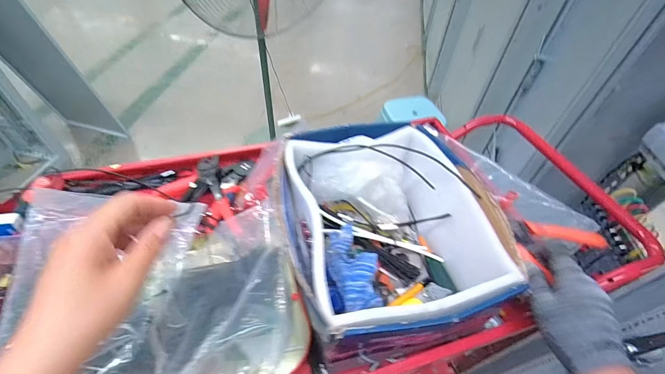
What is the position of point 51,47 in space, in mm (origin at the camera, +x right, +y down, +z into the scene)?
(-1308, -649, 1453)

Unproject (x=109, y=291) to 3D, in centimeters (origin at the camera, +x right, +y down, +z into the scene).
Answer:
(-15.8, 7.4, 22.1)

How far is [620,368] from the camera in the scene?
0.287 metres

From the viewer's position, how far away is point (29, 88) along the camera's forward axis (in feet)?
5.393

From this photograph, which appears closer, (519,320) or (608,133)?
(519,320)

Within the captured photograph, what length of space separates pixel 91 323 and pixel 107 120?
2.018 metres

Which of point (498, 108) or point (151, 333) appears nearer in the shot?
point (151, 333)

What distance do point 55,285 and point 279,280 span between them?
0.634ft

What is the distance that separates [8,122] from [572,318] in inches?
93.18

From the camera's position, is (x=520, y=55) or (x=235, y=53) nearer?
(x=520, y=55)

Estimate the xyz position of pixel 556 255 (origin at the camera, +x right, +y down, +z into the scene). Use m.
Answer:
(0.250, 0.076, 0.348)

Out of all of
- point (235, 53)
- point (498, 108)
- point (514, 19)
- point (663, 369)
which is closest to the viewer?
point (663, 369)

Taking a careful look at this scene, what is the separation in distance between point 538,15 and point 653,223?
0.714 m

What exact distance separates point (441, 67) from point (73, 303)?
2.188m

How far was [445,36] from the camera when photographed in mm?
1976

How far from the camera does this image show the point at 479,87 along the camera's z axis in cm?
134.7

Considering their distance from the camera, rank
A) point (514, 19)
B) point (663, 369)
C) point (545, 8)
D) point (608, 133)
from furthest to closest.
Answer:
point (514, 19)
point (545, 8)
point (608, 133)
point (663, 369)

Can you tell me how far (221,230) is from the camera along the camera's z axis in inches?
16.88

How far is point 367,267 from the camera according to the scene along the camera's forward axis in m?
0.369

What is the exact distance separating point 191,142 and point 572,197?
6.965 feet

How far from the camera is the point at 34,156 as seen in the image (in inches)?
69.86

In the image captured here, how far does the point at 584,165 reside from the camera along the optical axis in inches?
34.39

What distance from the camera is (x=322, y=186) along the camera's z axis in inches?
17.14
